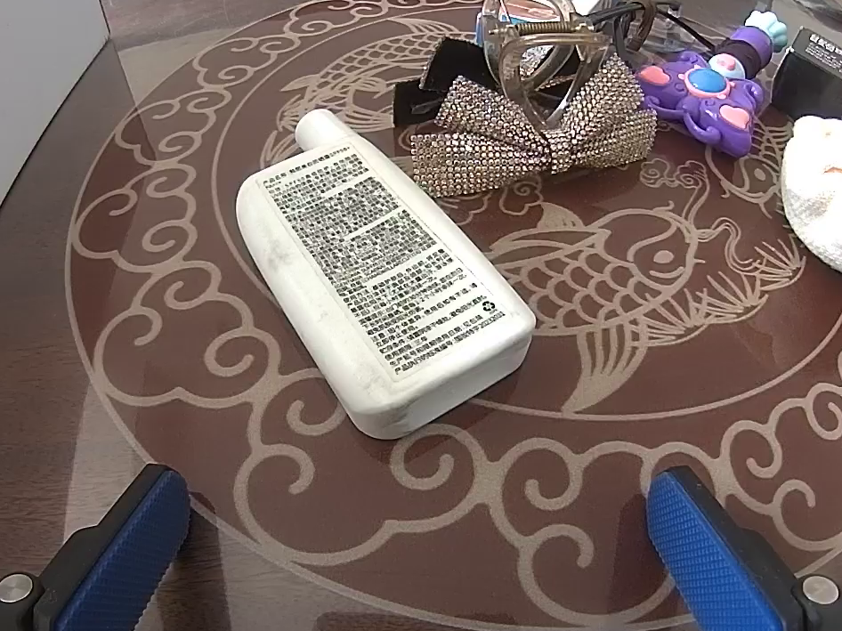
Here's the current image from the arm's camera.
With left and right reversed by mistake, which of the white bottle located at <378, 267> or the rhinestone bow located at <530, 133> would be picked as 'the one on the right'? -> The white bottle
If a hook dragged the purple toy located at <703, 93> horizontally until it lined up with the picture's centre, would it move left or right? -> Left
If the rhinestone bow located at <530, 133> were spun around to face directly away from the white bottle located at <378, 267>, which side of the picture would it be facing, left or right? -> Right
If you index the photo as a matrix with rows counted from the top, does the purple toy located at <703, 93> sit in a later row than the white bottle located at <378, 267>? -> No
